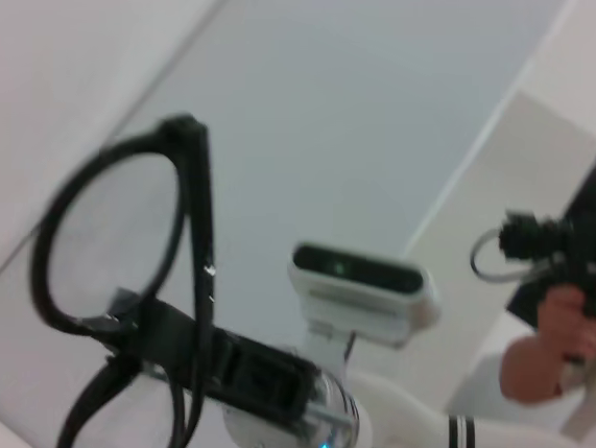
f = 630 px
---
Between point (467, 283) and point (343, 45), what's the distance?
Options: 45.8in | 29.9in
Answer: 45.8in
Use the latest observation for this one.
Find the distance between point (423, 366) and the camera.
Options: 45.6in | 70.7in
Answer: 70.7in
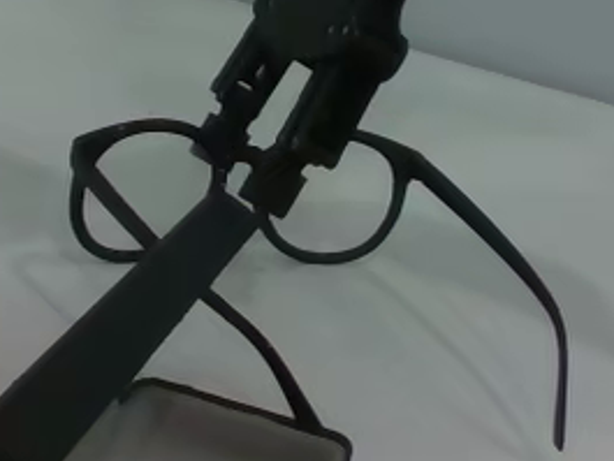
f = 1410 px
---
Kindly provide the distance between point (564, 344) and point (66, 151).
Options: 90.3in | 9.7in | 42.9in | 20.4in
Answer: 9.7in
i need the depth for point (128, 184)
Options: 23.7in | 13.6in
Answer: 23.7in
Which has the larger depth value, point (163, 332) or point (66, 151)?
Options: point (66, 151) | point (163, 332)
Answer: point (66, 151)
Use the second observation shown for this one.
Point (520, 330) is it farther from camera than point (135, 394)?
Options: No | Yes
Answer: Yes
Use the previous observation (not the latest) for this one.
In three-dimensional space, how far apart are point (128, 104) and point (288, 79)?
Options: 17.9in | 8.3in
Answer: 8.3in
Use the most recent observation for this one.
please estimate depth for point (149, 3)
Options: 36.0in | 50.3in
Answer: 36.0in
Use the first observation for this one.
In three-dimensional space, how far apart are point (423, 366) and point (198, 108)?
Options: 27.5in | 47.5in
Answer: 47.5in
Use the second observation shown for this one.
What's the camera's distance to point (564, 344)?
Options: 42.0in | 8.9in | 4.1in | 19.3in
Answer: 19.3in
